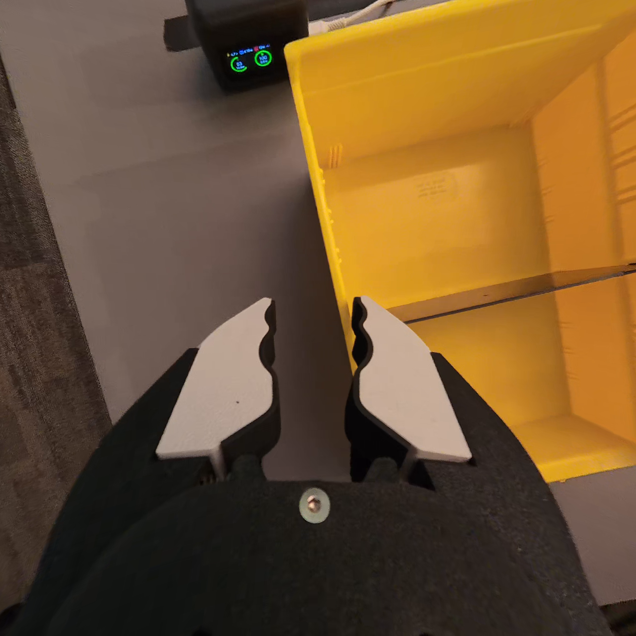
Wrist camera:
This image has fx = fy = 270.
How far away from the viewer does point 100,233 sit? 230 mm
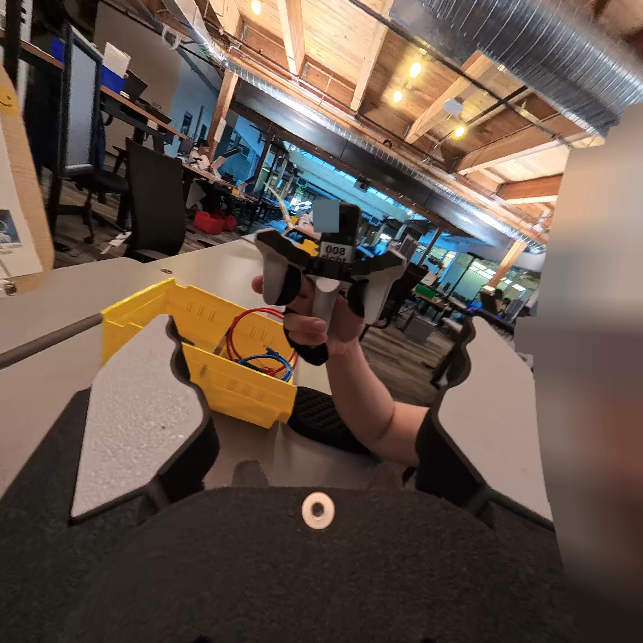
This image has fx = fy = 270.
How far away from the viewer does point 451,138 sit? 4828 mm
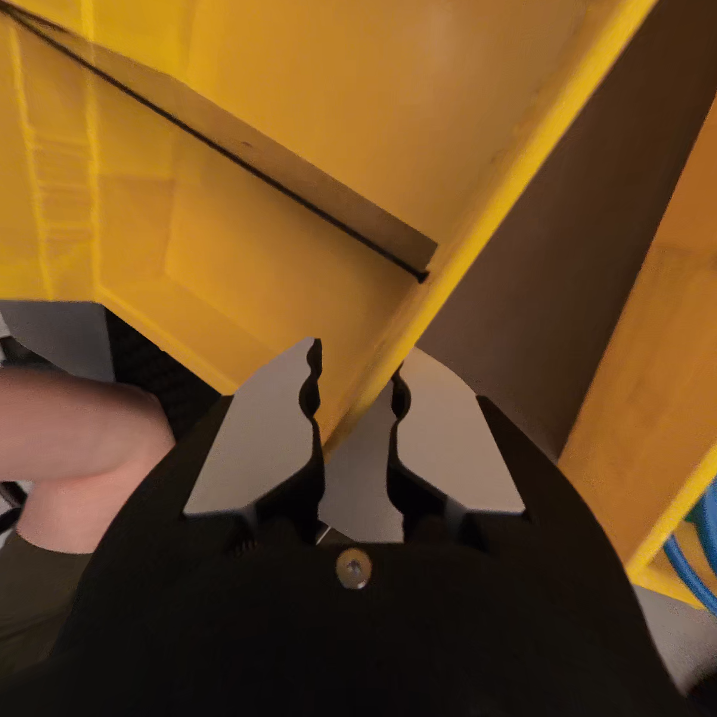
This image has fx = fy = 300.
How far away from the viewer does point 238,653 sit? 41 mm
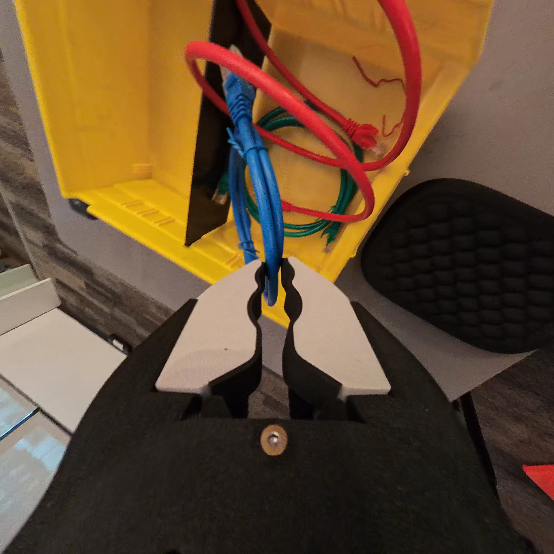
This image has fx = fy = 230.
How far away from the viewer does point 323,306 sit? 92 mm
